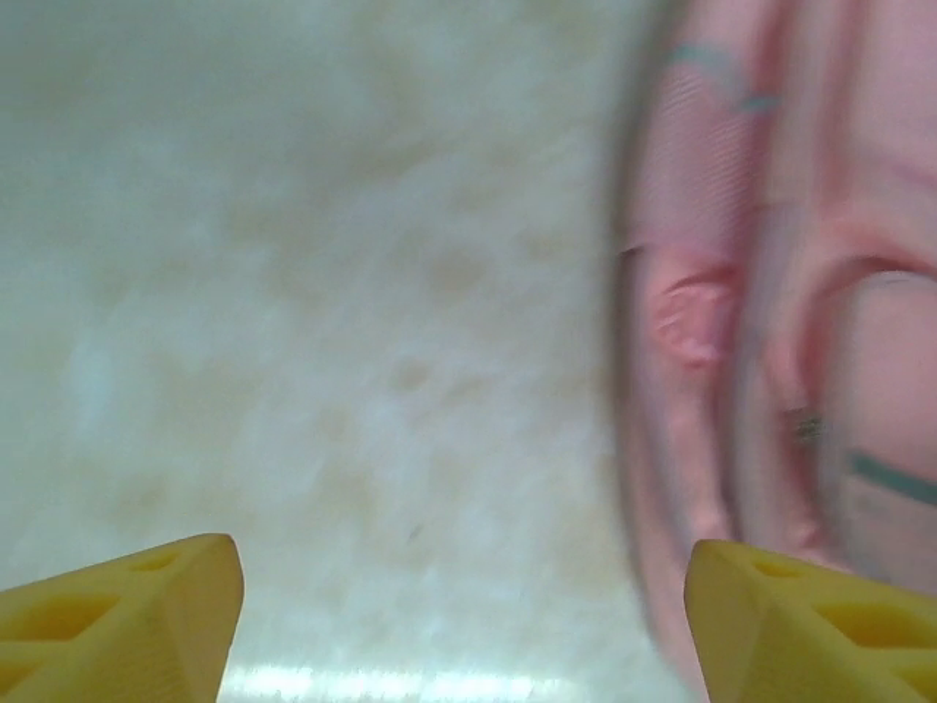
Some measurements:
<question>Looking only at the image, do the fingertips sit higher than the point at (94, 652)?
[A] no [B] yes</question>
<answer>[B] yes</answer>
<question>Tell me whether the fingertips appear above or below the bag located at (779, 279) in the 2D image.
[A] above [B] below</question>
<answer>[B] below</answer>
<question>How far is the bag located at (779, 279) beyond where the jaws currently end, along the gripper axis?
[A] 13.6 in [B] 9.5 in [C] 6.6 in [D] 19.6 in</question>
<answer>[C] 6.6 in</answer>
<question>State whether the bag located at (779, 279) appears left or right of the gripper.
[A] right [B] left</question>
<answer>[A] right</answer>
